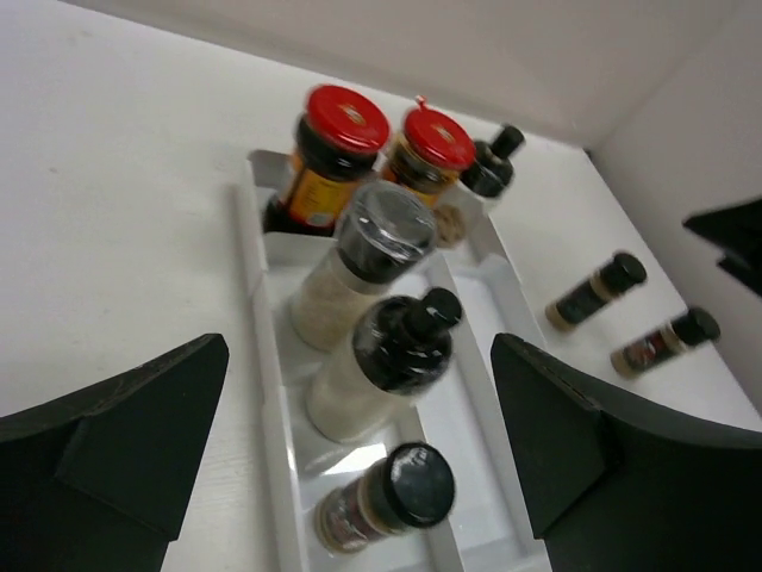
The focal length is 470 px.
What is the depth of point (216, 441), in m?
0.302
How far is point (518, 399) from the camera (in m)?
0.123
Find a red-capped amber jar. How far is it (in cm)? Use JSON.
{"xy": [342, 130], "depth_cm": 31.5}
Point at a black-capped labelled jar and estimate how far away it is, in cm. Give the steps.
Position in the image: (623, 273)
Edges: (549, 321), (639, 261)
Span in the image = sqrt((639 - 549)^2 + (321 - 261)^2) = 108 px
Real span: about 11.1 cm
Distance = focal length * real span / span in the image = 470 * 11.1 / 108 = 48.3 cm
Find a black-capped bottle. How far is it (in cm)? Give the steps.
Position in the image: (395, 354)
Edges: (353, 329), (419, 395)
Span in the image = sqrt((419 - 353)^2 + (395 - 329)^2) = 93 px
Real span: about 5.4 cm
Distance = focal length * real span / span in the image = 470 * 5.4 / 93 = 27.3 cm
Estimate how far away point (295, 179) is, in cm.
35.5
